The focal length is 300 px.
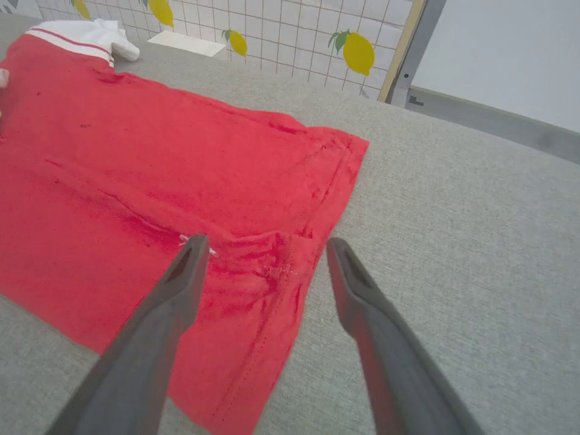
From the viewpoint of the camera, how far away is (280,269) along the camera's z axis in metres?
0.178

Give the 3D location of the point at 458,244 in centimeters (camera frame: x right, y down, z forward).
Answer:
(11.4, 1.8, 21.6)

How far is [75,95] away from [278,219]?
0.228m

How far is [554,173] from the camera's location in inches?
11.52

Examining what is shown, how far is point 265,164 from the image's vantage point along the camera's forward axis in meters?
0.234

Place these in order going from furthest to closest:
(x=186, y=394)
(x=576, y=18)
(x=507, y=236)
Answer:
(x=576, y=18), (x=507, y=236), (x=186, y=394)

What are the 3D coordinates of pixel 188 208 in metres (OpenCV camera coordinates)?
(-0.069, -0.006, 0.197)

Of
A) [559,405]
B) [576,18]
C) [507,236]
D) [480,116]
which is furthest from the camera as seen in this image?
[480,116]

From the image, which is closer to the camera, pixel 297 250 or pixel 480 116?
pixel 297 250

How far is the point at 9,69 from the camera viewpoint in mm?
243

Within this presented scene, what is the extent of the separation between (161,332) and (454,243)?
208 mm

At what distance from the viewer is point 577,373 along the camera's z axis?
176 mm

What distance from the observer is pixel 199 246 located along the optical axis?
3.54 inches

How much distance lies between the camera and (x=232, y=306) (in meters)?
0.164

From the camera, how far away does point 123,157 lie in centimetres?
21.9

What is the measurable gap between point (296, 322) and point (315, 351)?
0.017m

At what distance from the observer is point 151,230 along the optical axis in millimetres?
184

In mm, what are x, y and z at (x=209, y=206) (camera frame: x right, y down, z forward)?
(-55, -8, 201)

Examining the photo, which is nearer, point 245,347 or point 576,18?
point 245,347

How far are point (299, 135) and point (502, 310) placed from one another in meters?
0.185

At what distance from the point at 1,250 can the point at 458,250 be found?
0.297 meters

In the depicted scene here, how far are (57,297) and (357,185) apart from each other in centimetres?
21.4
